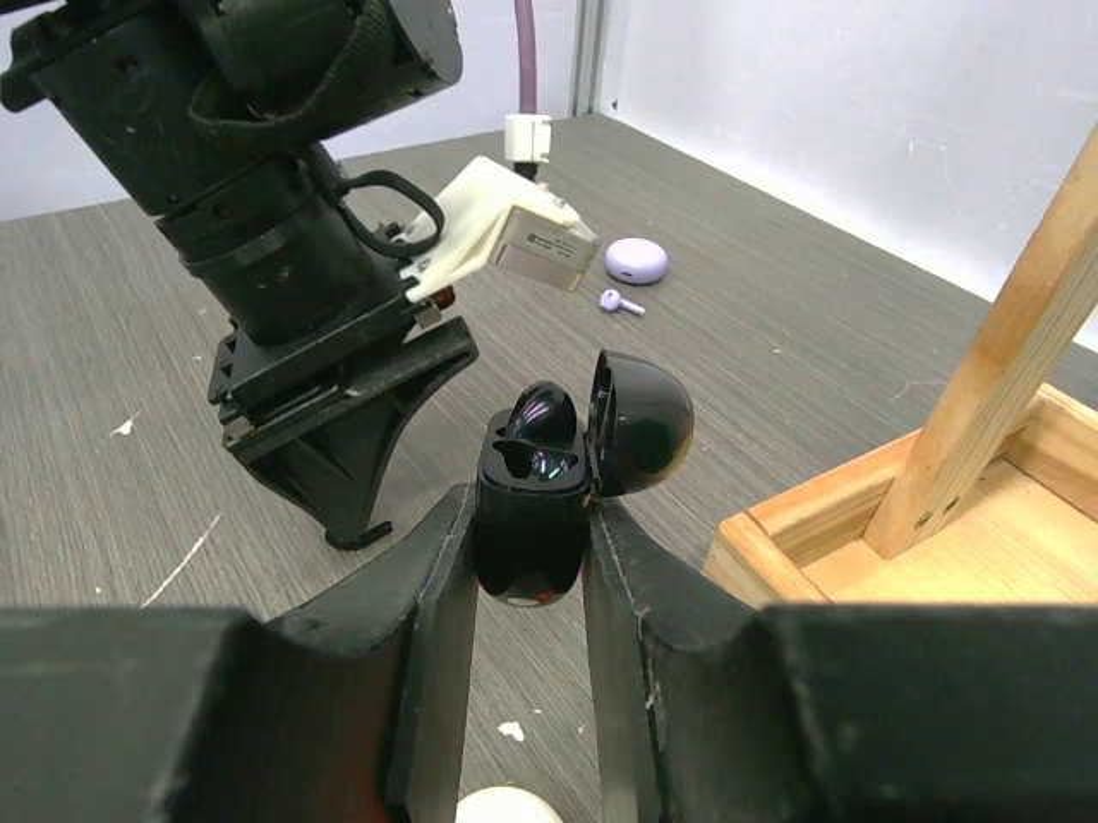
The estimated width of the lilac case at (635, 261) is 4.8 cm.
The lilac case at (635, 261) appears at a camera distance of 51.6 cm.
